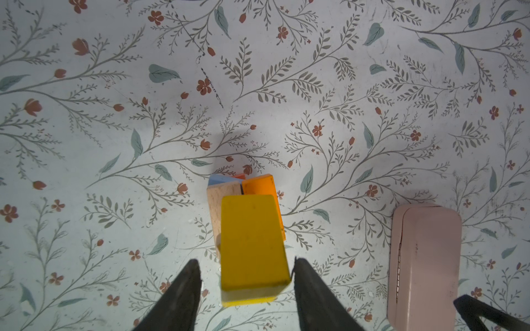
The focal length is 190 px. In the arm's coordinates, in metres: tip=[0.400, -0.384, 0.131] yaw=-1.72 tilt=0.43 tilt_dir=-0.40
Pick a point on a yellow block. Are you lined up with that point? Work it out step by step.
Yellow block: at (254, 268)
Going straight down, the gripper lands at: (248, 271)
Gap right in the image: about 0.002 m
Gap up in the image: about 0.009 m
Image right, in the arm's axes = (cos(yaw), sin(yaw)) = (cos(-1.72), sin(-1.72)) = (-0.149, -0.989)
Image up, in the arm's axes = (-sin(yaw), cos(yaw)) = (0.989, -0.149)
Move = gap right * image right + gap up * image up = 0.002 * (-0.149, -0.989) + 0.009 * (0.989, -0.149) = (0.009, -0.003) m
Goal = tip + move = (0.400, -0.384) + (0.009, -0.003) = (0.409, -0.387) m
Length of the move = sqrt(0.009^2 + (-0.003)^2) = 0.009 m
Lined up (within 0.02 m)? 0.009 < 0.02, so yes
